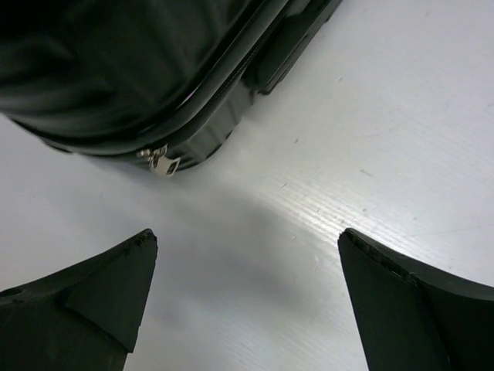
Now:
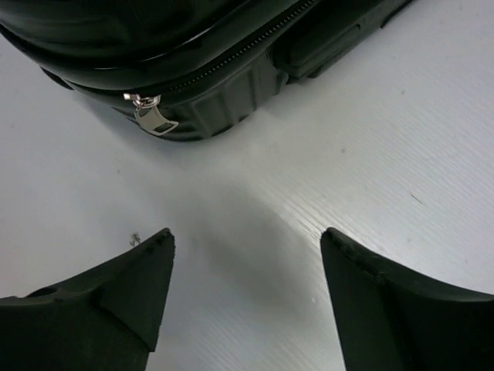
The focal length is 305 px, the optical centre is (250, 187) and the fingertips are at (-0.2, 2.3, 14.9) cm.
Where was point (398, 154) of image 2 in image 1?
[346, 137]
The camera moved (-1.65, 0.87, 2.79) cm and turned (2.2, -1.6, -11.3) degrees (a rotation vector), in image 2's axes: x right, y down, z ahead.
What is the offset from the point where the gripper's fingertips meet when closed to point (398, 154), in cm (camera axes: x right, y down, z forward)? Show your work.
Same point in image 1: (346, 137)
Lens distortion: small
Corrected for the turn = (346, 137) rotated by (-2.2, 1.6, 11.3) degrees = (362, 169)
Parallax in x = 362 − 398 = -36 px
Pixels from centre = 362 − 250 = 112 px
Depth = (focal length × move right − pixels from centre × move ahead) / parallax = (305 × (-1.65) − 112 × 2.79) / (-36) = (-503.25 − 312.48) / (-36) = -815.73 / (-36) = 22.7 cm
Right of the camera = (x − centre x) × depth / focal length = (398 − 250) × 22.7 / 305 = 11.0 cm
Down from the camera = (y − centre y) × depth / focal length = (154 − 187) × 22.7 / 305 = -2.5 cm
Offset = (right, down, depth) − fingertips = (11.0, -2.5, 22.7) − (-0.2, 2.3, 14.9) = (11.2, -4.8, 7.8) cm
If I closed now, would that point be between the fingertips? no
